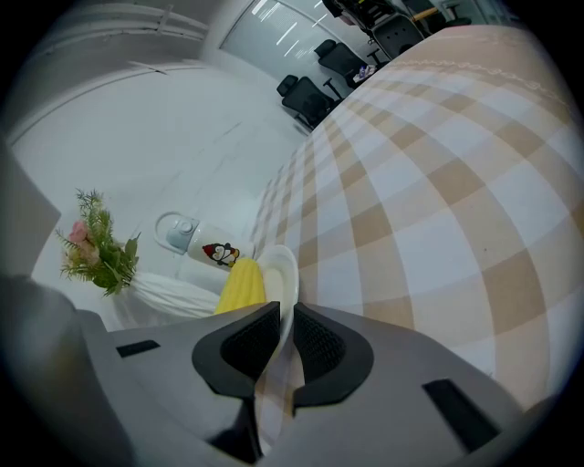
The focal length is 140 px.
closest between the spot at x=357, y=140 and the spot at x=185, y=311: the spot at x=357, y=140
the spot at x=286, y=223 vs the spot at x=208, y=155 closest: the spot at x=286, y=223
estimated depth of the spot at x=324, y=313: 8.3cm
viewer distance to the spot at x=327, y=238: 13.6cm
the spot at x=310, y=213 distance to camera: 17.8cm
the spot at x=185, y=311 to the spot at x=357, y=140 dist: 38.3cm
